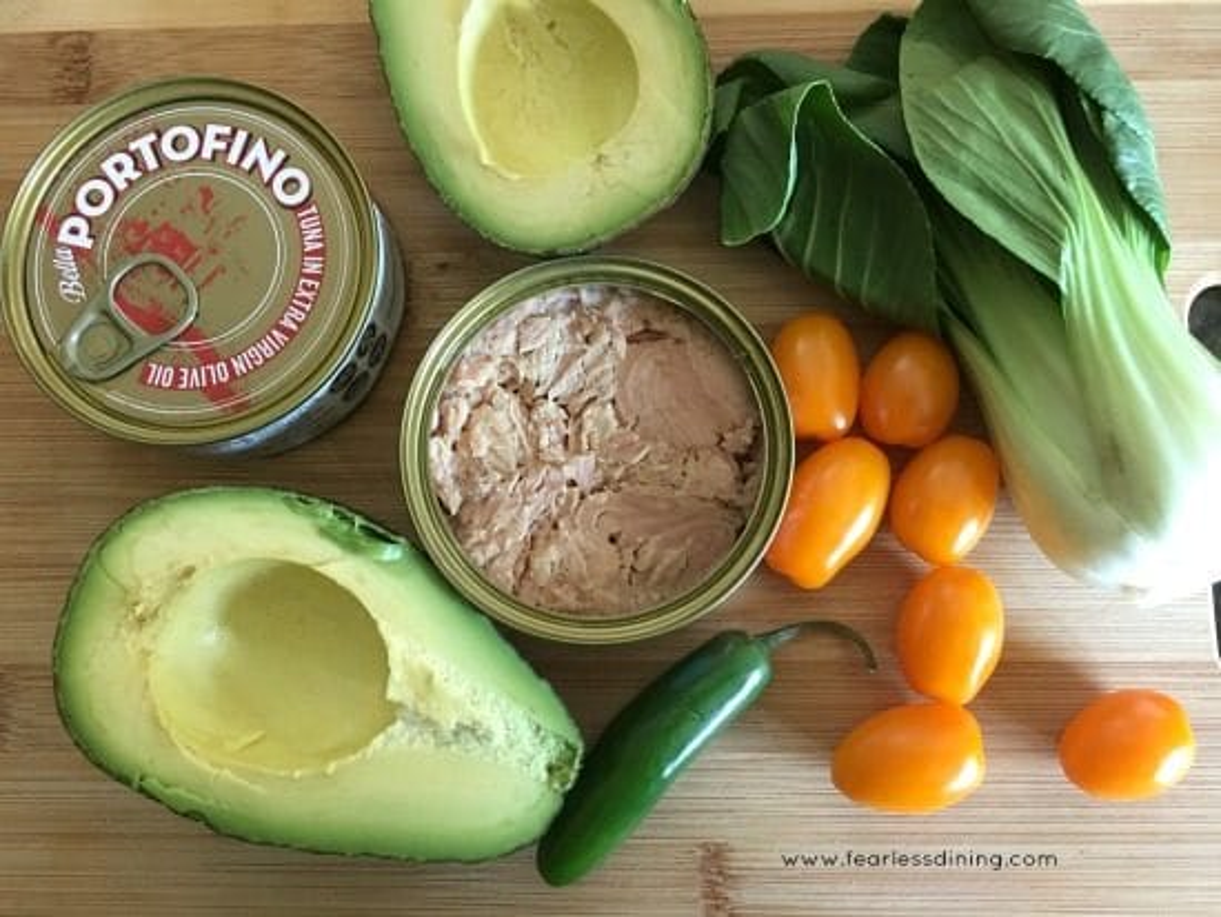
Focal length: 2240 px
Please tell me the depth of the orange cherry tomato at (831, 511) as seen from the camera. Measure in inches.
19.2 in
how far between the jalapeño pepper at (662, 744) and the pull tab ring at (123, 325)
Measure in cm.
14.7 cm
